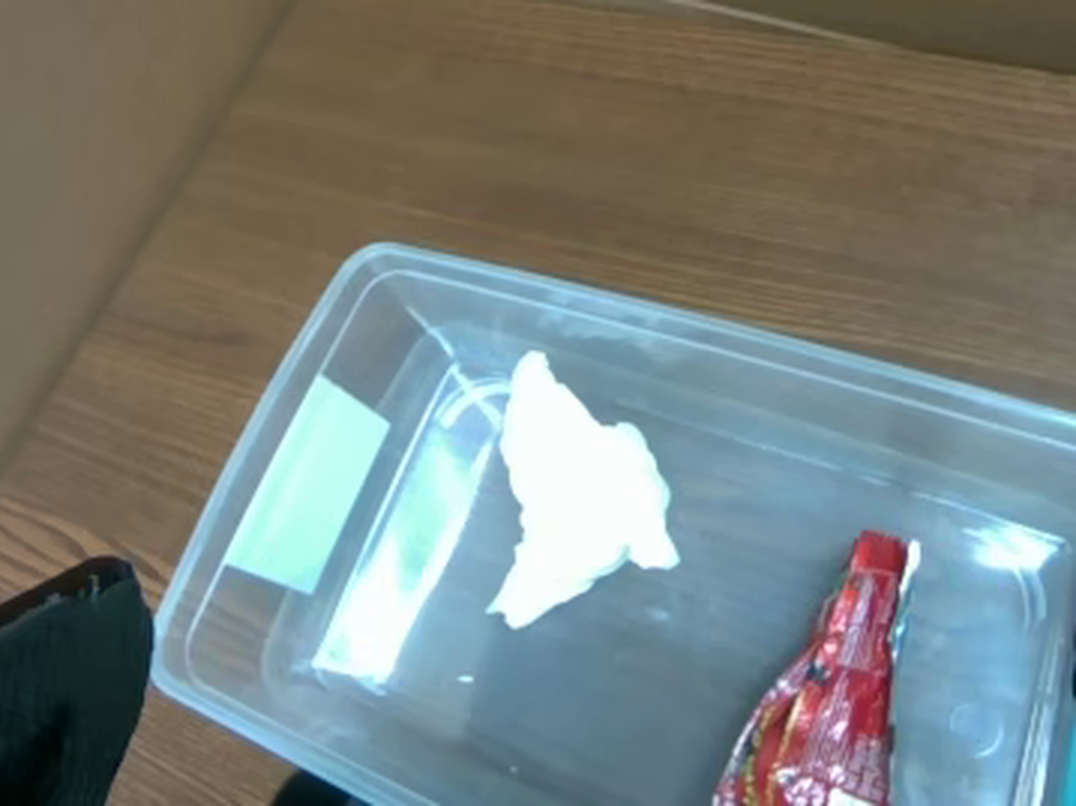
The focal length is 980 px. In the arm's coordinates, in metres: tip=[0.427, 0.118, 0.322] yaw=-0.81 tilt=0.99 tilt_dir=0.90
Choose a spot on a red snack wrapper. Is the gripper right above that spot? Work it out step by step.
Red snack wrapper: at (810, 756)
Spot straight below the gripper: (784, 764)
Offset right in the image ~ 0.009 m
Offset up in the image ~ 0.002 m
Image right, in the arm's axes = (cos(yaw), sin(yaw)) = (cos(-0.81), sin(-0.81)) = (0.689, -0.724)
Image up, in the arm's axes = (-sin(yaw), cos(yaw)) = (0.724, 0.689)
Move = offset right * image right + offset up * image up = 0.009 * (0.689, -0.724) + 0.002 * (0.724, 0.689) = (0.008, -0.005) m
New position = tip + move = (0.427, 0.118) + (0.008, -0.005) = (0.435, 0.113) m
Distance to move = sqrt(0.008**2 + (-0.005)**2) = 0.009 m
Lined up (within 0.02 m)? 0.009 < 0.02, so yes
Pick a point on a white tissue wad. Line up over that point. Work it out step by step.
White tissue wad: at (585, 477)
Spot straight below the gripper: (784, 764)
Offset right in the image ~ -0.070 m
Offset up in the image ~ 0.104 m
Image right, in the arm's axes = (cos(yaw), sin(yaw)) = (cos(-0.81), sin(-0.81)) = (0.689, -0.724)
Image up, in the arm's axes = (-sin(yaw), cos(yaw)) = (0.724, 0.689)
Move = offset right * image right + offset up * image up = -0.070 * (0.689, -0.724) + 0.104 * (0.724, 0.689) = (0.027, 0.122) m
New position = tip + move = (0.427, 0.118) + (0.027, 0.122) = (0.454, 0.240) m
Distance to move = sqrt(0.027**2 + 0.122**2) = 0.125 m
Lined up already (within 0.02 m)? 0.125 >= 0.02, so no
